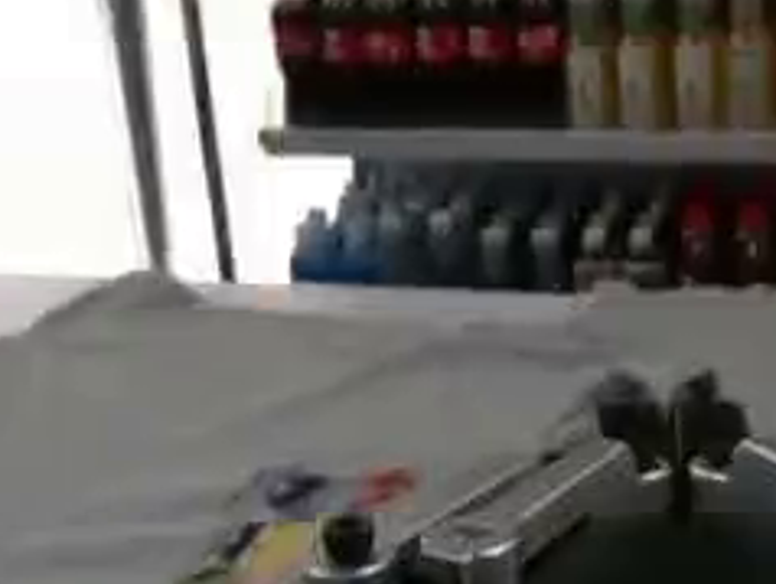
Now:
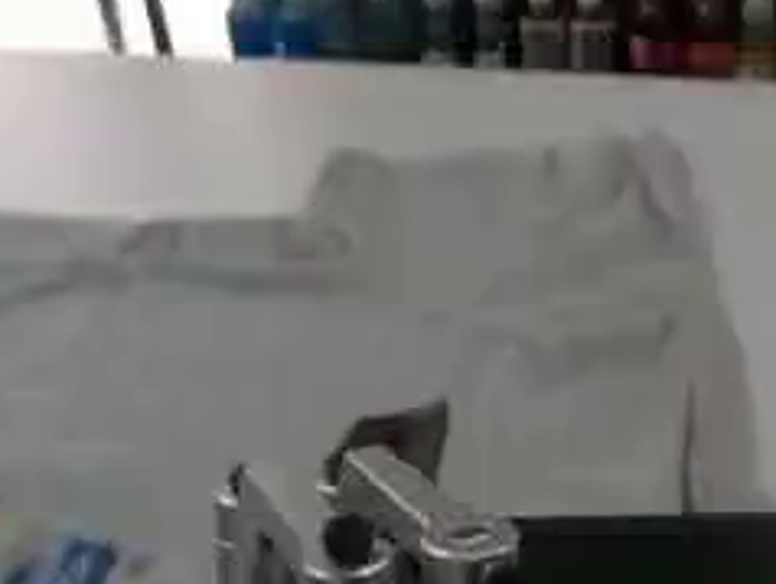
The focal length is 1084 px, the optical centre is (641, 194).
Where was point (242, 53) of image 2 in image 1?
[303, 293]
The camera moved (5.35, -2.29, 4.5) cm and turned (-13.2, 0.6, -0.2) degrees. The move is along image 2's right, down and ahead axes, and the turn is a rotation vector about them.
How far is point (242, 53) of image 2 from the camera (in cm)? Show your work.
Same point in image 1: (303, 293)
Lens distortion: small
Corrected for the turn = (303, 293) rotated by (13.2, -0.6, 0.2) degrees = (289, 41)
Parallax in x = 289 - 242 = 47 px
Pixels from centre = 289 - 641 = -352 px
Depth = (focal length * move right - pixels from centre * move ahead) / parallax = (1084 * 5.35 - (-352) * 4.5) / 47 = (5799.4 - (-1584)) / 47 = 7383.4 / 47 = 157.1 cm
